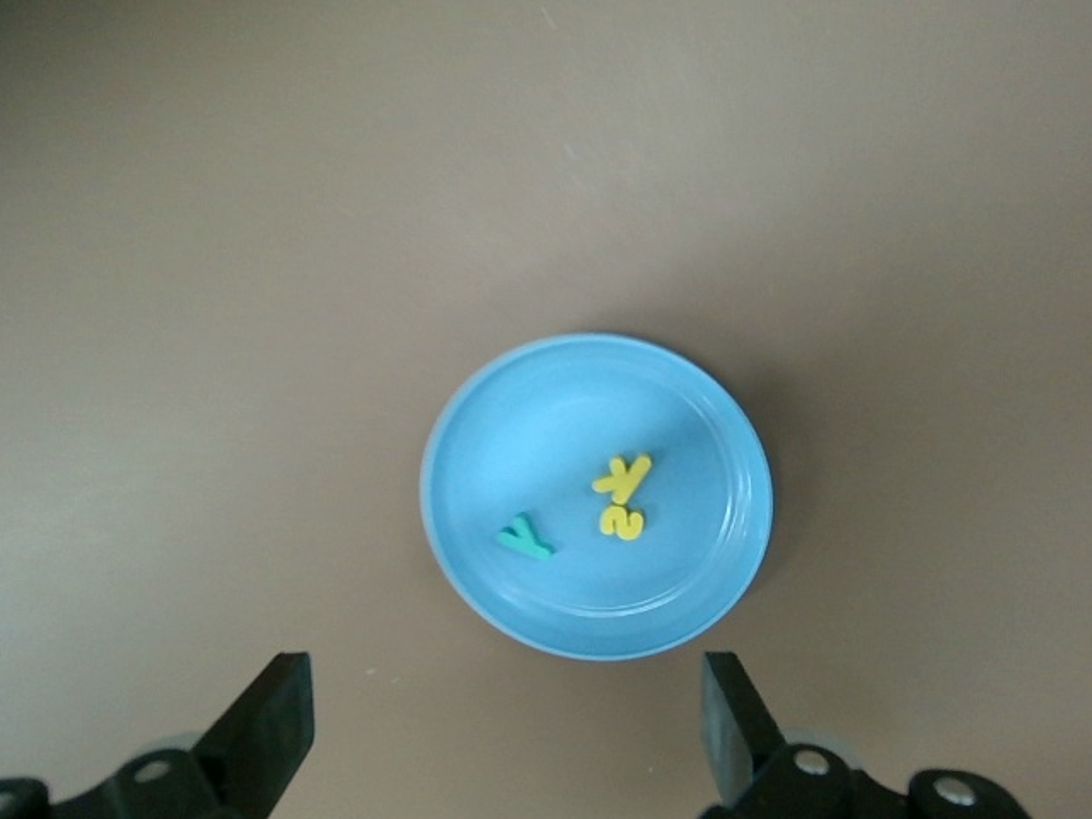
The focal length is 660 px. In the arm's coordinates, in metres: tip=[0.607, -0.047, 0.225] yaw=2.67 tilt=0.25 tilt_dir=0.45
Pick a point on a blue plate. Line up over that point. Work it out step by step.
Blue plate: at (683, 589)
Going straight down, the gripper lands at: (592, 413)
Gap right in the image ≈ 0.054 m
Gap up in the image ≈ -0.106 m
Image right, in the arm's axes = (cos(yaw), sin(yaw)) = (cos(2.67), sin(2.67)) = (-0.891, 0.454)
Image up, in the arm's axes = (-sin(yaw), cos(yaw)) = (-0.454, -0.891)
Move = gap right × image right + gap up × image up = 0.054 × (-0.891, 0.454) + (-0.106) × (-0.454, -0.891) = (0.000, 0.119) m
New position = tip + move = (0.607, -0.047) + (0.000, 0.119) = (0.607, 0.072) m
Length of the move = √(0.000² + 0.119²) = 0.119 m
Lined up already (within 0.02 m)? 0.119 ≥ 0.02, so no
